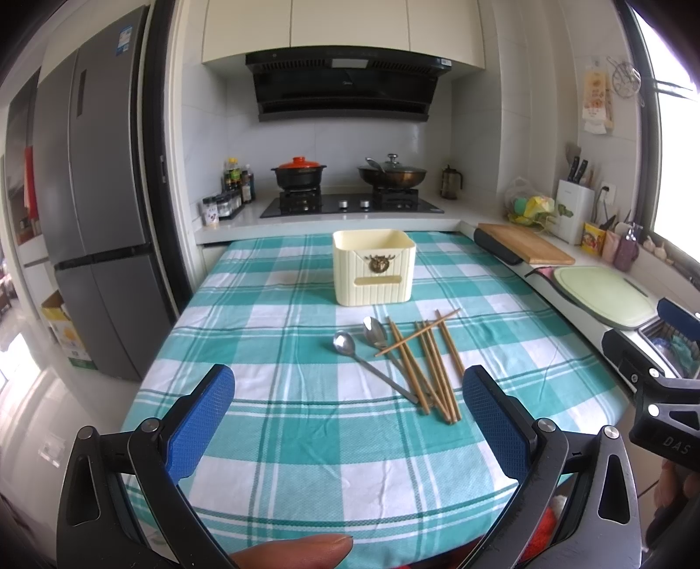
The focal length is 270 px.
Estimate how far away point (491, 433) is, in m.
0.078
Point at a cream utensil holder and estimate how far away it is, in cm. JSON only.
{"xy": [372, 261], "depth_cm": 51.4}
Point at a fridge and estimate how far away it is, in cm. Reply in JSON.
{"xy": [115, 309], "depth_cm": 92.4}
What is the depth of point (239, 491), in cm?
22.3
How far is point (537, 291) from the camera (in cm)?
58.2
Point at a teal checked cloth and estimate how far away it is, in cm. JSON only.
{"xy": [314, 447], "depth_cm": 28.7}
